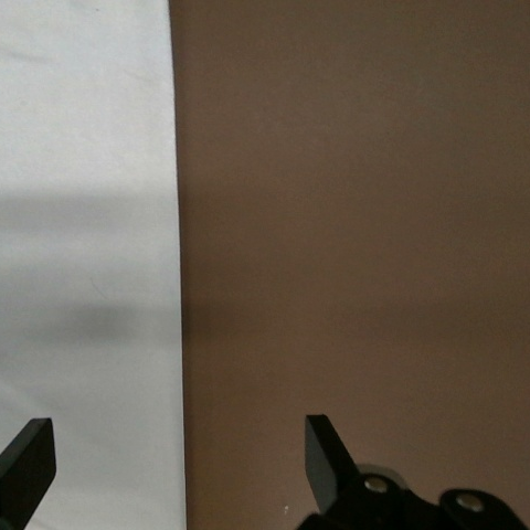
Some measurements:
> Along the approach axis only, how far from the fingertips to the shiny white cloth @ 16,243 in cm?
17.7 centimetres
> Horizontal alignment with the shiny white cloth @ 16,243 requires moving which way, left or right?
left
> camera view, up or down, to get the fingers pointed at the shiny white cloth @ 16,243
up
